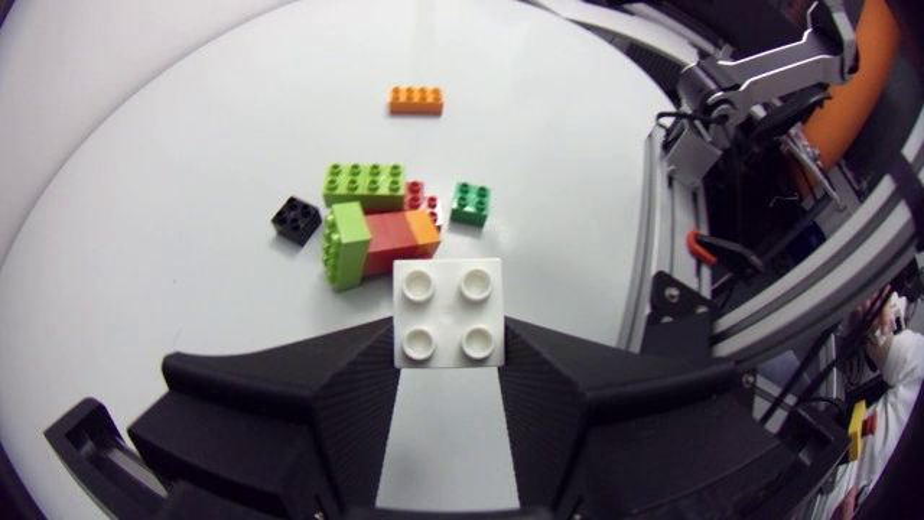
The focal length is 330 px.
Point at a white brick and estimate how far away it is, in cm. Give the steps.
Position in the image: (449, 306)
Opposite edges: (393, 314), (504, 314)
Apparent size = 504 − 393 = 111 px
Physical size ≈ 3.3 cm
Depth = focal length × physical size ÷ apparent size = 330 × 3.3 ÷ 111 = 9.8 cm
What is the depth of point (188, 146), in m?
0.310
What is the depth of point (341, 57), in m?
0.445
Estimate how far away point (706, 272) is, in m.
0.244
